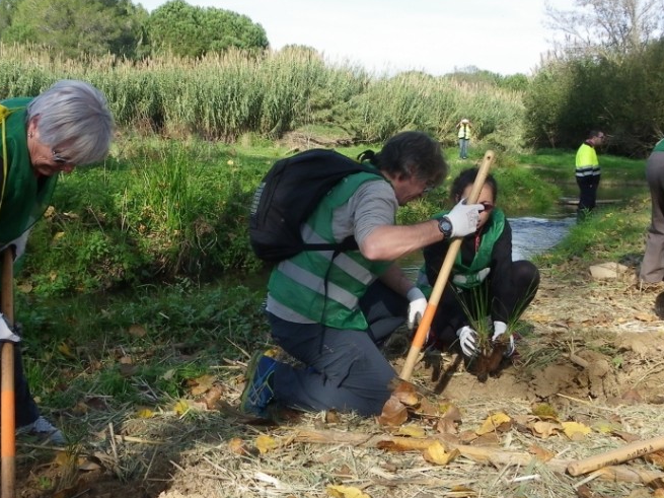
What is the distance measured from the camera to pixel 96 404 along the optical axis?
13.9 feet

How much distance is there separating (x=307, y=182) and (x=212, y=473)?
138cm

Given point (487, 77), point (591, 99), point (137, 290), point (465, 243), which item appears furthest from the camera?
point (487, 77)

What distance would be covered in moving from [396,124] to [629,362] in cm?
2075

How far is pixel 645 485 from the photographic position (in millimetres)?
3083

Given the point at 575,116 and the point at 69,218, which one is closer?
the point at 69,218

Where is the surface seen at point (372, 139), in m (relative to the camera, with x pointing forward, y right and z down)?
(24.38, 1.27, -3.46)

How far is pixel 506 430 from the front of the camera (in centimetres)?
362

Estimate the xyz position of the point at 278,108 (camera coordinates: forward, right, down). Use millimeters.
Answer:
(21091, -1480, -3874)

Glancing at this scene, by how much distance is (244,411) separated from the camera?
390 cm

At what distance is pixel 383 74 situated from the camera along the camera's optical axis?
84.9 ft

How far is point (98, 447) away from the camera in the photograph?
3.47 m

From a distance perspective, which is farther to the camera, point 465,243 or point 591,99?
point 591,99

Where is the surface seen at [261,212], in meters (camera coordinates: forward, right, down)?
(3.73, -0.34, -0.18)

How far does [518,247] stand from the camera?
11.6 metres

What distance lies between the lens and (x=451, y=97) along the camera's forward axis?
2701cm

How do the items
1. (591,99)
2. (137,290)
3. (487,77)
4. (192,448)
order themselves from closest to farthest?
(192,448)
(137,290)
(591,99)
(487,77)

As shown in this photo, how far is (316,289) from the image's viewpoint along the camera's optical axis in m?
3.84

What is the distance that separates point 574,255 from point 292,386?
20.6ft

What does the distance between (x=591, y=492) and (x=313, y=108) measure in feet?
67.7

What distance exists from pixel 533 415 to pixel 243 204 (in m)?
6.66

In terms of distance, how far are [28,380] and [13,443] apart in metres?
2.07

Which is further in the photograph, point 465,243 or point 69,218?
point 69,218
